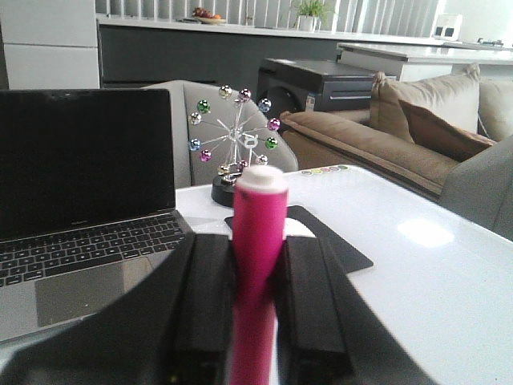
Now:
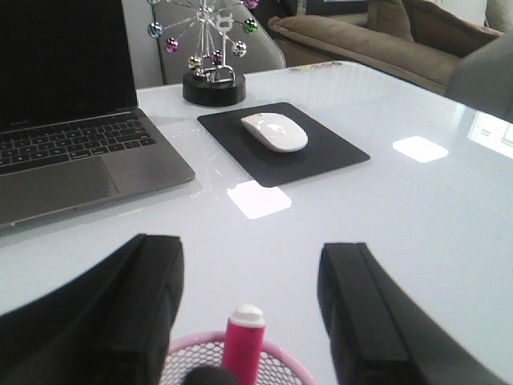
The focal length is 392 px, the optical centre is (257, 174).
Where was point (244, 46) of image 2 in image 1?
[265, 158]
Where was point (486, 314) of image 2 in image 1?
out of view
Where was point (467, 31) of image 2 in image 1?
[460, 138]
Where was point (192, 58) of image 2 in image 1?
[222, 166]
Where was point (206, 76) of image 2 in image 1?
[232, 181]
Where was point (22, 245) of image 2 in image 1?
hidden
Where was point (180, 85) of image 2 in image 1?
[209, 186]
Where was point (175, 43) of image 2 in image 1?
[209, 154]
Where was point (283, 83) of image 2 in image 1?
[297, 185]
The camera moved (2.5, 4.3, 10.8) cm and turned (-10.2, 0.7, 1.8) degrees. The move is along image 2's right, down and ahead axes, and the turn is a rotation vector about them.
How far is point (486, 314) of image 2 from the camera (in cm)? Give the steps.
In image 1: out of view, so can't triangulate
Depth by eye ≈ 31.2 cm
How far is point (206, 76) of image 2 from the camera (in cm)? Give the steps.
In image 1: (232, 181)
Lens distortion: small
Corrected for the turn = (232, 181) rotated by (10.2, -0.7, -1.8) degrees = (226, 112)
Parallax in y = 112 - 76 = 36 px
Pixels from centre = 112 - 174 = -62 px
Depth = (focal length * move down - pixels from centre * move ahead) / parallax = (392 * 4.3 - (-62) * 10.8) / 36 = (1685.6 - (-669.6)) / 36 = 2355.2 / 36 = 65.4 cm
